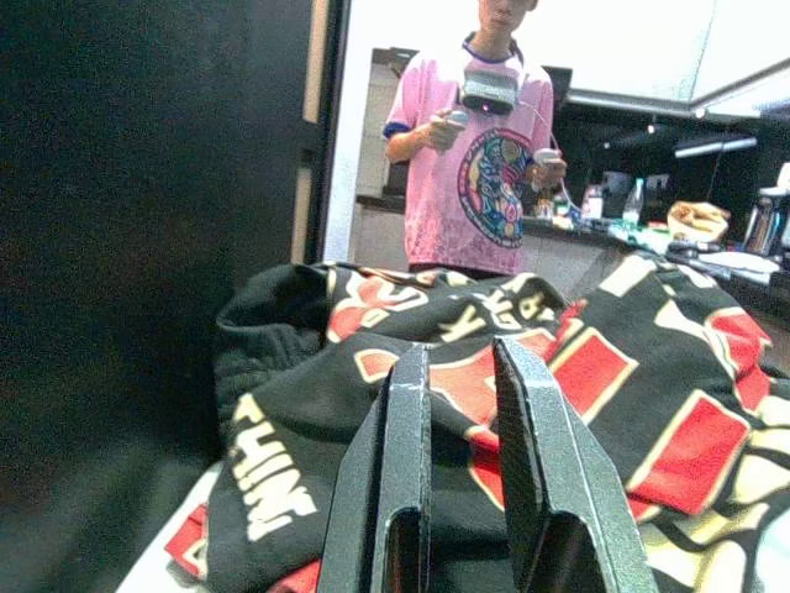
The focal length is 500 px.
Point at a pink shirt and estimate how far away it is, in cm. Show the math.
Position in the image: (464, 190)
Edges: (442, 263), (481, 59)
Size in pixels = sqrt((481 - 442)^2 + (263 - 59)^2) = 208 px
Actual size: about 52.1 cm
Distance = focal length * actual size / size in pixels = 500 * 52.1 / 208 = 125.2 cm
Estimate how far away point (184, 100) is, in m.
0.196
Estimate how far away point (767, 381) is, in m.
0.175
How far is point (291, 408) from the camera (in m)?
0.195
